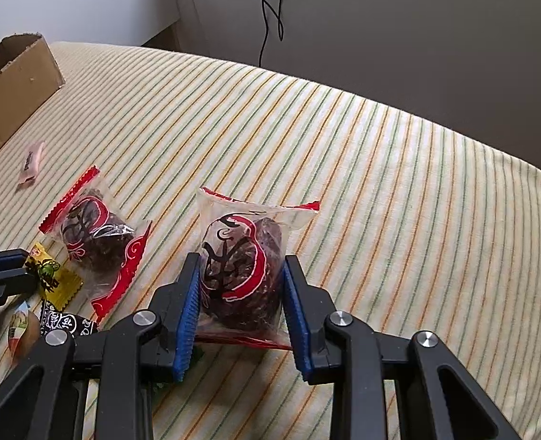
Based on this photo, what's the distance between the surface at (378, 282) and the striped bed at pixel (403, 172)? -> About 7.2cm.
Which object has the greater depth, the surface at (22, 279) or the striped bed at pixel (403, 172)? -> The striped bed at pixel (403, 172).
At what distance from the camera does the surface at (485, 212) appear? -> About 15.1cm.
